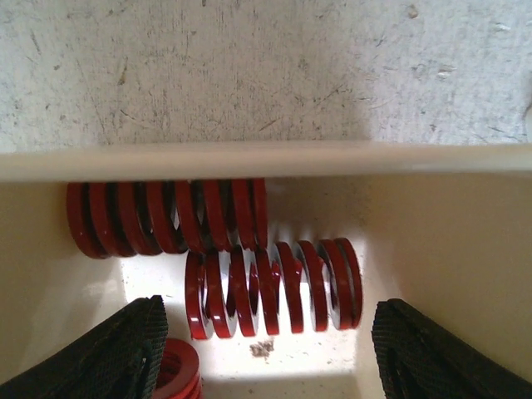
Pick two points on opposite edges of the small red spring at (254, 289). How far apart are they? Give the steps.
Real span ≈ 5.2 cm
Edge pixels: (185, 295), (360, 282)
Span in the image = √((360 − 185)² + (295 − 282)²) = 175 px
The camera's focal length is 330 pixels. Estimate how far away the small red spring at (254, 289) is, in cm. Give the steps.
Distance from the camera = focal length × real span / span in the image = 330 × 5.2 / 175 = 9.8 cm
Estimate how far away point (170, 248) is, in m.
0.094
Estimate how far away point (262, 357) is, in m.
0.133
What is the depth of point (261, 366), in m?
0.134
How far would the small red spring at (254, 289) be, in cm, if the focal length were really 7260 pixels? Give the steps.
Distance from the camera = focal length × real span / span in the image = 7260 × 5.2 / 175 = 215.7 cm
